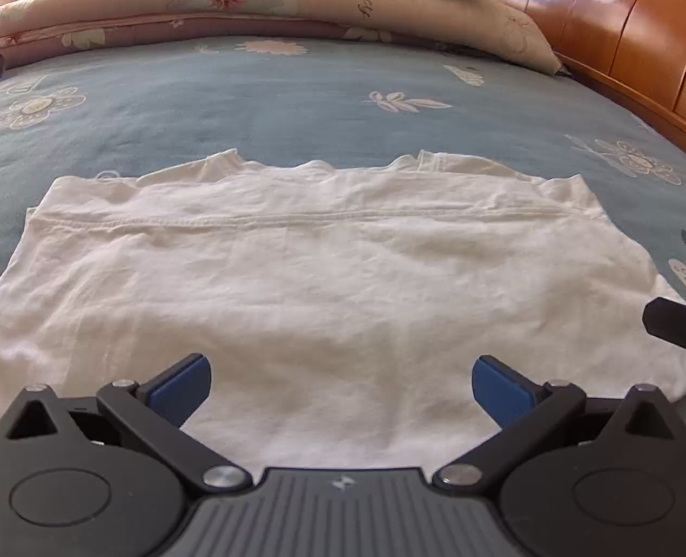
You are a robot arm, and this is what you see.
Depth of pixel (102, 379) from the viewer? Use a full sentence. Pixel (102, 379) appears at a camera distance of 15.6 cm.
What's the camera's distance to pixel (38, 67)? Use a full sentence. The z-distance from the camera to pixel (38, 67) is 62.0 cm.
Quick one: depth of pixel (486, 70)? Use a full sentence. Seen from the camera, pixel (486, 70) lies at a depth of 76.7 cm.
what's the real distance pixel (38, 67) to pixel (612, 128)
Use a full sentence. A straight line from pixel (38, 67) to pixel (612, 128) would be 123.6 cm long.
Measure pixel (452, 102) to pixel (127, 403), straight line. Use a full sentence. Pixel (127, 403) lies at a distance from pixel (452, 102) of about 56.4 cm.
How far away from the viewer does pixel (154, 22) sit? Use a full sentence. The camera is separated from pixel (154, 22) by 74.7 cm.
Is pixel (452, 102) less than 20 cm from the camera? Return a boolean. false
